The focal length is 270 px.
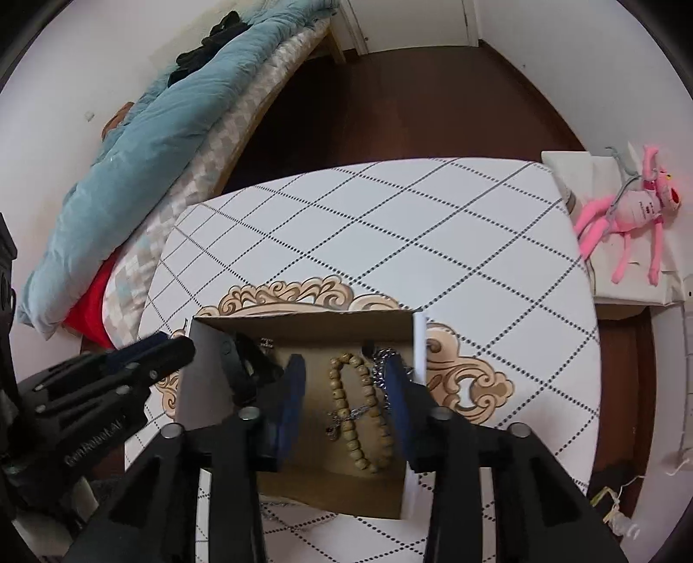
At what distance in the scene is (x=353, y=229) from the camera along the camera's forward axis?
0.839 ft

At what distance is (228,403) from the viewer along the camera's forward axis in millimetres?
215

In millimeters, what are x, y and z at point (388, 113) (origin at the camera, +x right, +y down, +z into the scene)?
(195, -807, 984)

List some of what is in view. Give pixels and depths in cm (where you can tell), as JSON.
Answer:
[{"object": "teal quilt", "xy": [152, 143], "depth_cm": 33.2}, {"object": "pink plush toy", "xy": [637, 212]}, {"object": "silver chain", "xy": [381, 360]}, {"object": "wooden bead bracelet", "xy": [342, 403]}]

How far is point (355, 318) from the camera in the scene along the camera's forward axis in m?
0.157

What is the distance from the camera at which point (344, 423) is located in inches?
7.29

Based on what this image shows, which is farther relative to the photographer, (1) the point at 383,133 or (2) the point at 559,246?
(1) the point at 383,133

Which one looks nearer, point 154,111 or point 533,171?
point 533,171

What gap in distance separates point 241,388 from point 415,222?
0.204 meters

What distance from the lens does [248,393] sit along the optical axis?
0.576 feet

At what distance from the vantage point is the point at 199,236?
336mm

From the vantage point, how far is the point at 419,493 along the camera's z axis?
0.154 metres

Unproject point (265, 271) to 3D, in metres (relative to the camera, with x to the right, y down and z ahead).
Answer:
(-0.083, -0.024, 0.271)

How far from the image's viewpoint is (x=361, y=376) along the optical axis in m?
0.195

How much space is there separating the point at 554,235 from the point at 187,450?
0.294 m

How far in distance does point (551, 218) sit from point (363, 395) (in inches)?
9.42

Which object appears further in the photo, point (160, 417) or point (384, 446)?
point (160, 417)

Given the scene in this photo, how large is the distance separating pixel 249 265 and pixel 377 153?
82.4 cm
